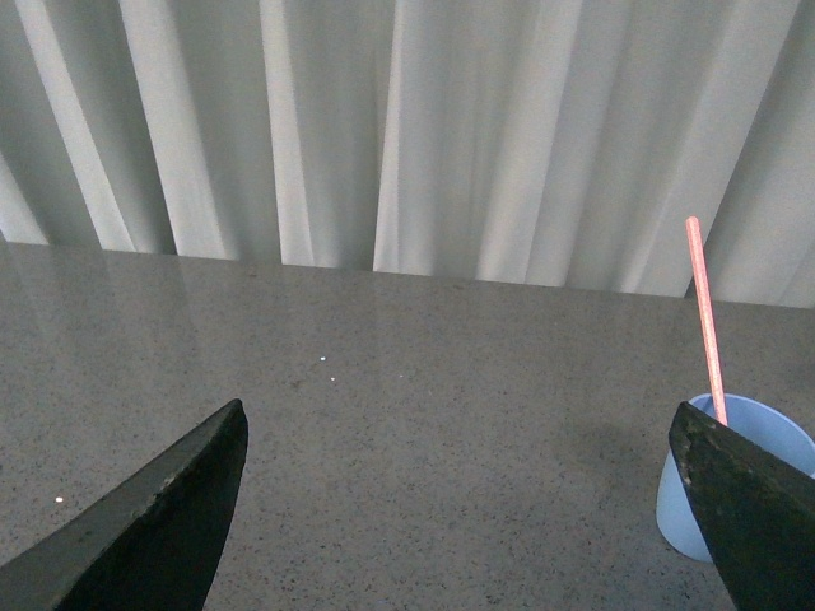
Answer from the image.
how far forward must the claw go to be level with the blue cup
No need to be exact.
about 18cm
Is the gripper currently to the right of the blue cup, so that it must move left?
no
